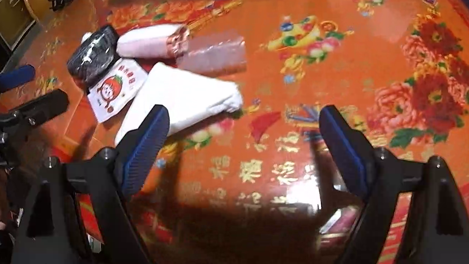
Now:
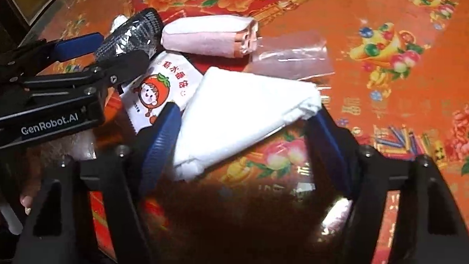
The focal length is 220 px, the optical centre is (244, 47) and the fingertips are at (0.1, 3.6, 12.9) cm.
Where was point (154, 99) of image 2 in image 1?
[111, 94]
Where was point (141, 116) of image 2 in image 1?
[102, 108]
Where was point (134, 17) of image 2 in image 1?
[96, 32]
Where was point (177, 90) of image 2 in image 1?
[127, 85]
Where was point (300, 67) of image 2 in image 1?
[220, 59]
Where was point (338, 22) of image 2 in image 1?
[262, 21]
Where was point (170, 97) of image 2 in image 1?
[122, 91]
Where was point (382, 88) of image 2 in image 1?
[296, 72]
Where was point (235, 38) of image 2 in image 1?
[167, 41]
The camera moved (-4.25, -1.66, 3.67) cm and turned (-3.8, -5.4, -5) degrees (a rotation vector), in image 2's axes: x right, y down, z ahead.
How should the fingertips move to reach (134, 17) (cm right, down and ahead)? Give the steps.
Same point in image 1: (96, 32)
Lens distortion: too large to triangulate
Depth by eye ≈ 16.9 cm
Right of the camera ≈ -9.3 cm
Down from the camera ≈ -2.5 cm
From the fingertips = (right, down, depth) − fingertips = (-9.3, -2.5, 16.9) − (0.1, 3.6, 12.9) = (-9.4, -6.1, 4.0) cm
Between the fingers? no
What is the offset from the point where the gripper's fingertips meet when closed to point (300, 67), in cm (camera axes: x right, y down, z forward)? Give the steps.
Same point in image 1: (220, 59)
Lens distortion: small
Corrected for the turn = (220, 59) rotated by (3.8, 5.4, 5) degrees = (241, 43)
Disparity in x = 241 − 300 = -59 px
Pixels from centre = 241 − 244 = -3 px
Depth = (focal length × move right − pixels from centre × move ahead) ÷ disparity = (220 × (-4.25) − (-3) × 3.67) ÷ (-59) = (-935 − (-11.01)) ÷ (-59) = -923.99 ÷ (-59) = 15.7 cm
Right of the camera ≈ 4.2 cm
Down from the camera ≈ 1.4 cm
From the fingertips = (right, down, depth) − fingertips = (4.2, 1.4, 15.7) − (0.1, 3.6, 12.9) = (4.1, -2.2, 2.8) cm
Between the fingers? no
